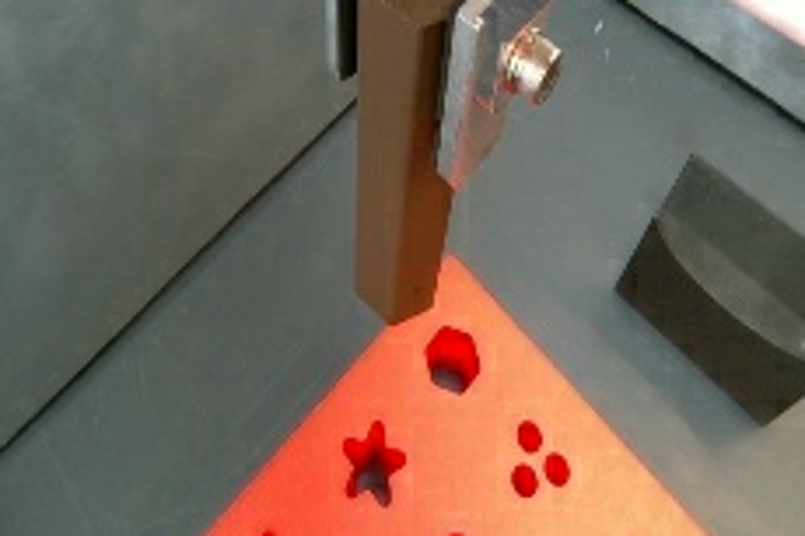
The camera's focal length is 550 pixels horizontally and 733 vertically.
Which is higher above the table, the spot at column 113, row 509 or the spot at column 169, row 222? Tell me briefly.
The spot at column 169, row 222 is higher.
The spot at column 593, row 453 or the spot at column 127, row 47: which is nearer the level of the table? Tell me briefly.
The spot at column 593, row 453 is lower.
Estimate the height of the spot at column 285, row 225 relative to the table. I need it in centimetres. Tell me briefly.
It's 0.0 cm up.
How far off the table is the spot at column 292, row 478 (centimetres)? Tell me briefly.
Its height is 4.9 cm.
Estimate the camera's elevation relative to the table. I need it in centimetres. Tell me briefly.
It's 37.1 cm up.
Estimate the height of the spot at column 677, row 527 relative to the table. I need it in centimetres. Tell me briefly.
It's 4.9 cm up.
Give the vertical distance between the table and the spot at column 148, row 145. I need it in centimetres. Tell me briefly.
It's 6.3 cm up.
